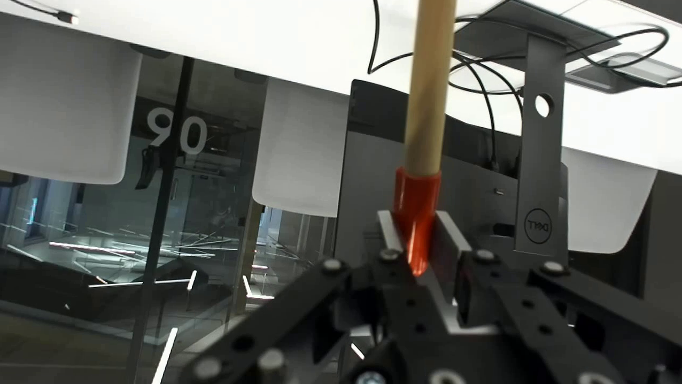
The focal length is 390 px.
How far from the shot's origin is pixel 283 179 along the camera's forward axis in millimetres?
1482

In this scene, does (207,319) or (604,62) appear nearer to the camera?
(604,62)

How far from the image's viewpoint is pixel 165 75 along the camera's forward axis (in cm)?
392.1

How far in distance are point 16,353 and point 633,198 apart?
17.905ft

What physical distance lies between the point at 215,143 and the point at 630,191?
4.368 metres

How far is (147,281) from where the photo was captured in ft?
7.335

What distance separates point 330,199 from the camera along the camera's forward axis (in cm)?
153.0

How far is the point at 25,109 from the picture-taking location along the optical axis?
1232 millimetres

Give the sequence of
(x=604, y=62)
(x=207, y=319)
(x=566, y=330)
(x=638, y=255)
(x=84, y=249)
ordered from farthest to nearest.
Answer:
1. (x=207, y=319)
2. (x=84, y=249)
3. (x=638, y=255)
4. (x=604, y=62)
5. (x=566, y=330)

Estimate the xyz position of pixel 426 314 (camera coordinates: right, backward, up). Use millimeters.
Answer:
(20, -93, -29)

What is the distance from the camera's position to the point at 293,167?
4.864 ft

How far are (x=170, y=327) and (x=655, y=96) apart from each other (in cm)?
536.3

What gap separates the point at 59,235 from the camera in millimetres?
4359

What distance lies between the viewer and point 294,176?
1.487m

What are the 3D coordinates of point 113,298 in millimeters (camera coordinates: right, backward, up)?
(-2640, -4555, -1233)

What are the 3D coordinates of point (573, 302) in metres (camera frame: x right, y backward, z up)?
(0.066, -0.112, -0.032)

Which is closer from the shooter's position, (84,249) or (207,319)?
(84,249)

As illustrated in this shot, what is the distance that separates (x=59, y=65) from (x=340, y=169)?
97.9cm

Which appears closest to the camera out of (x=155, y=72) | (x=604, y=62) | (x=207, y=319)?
(x=604, y=62)

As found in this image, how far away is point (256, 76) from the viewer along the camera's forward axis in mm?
1205

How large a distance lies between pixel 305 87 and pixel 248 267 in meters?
4.263

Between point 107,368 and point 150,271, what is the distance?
3128 millimetres

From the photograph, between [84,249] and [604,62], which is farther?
[84,249]
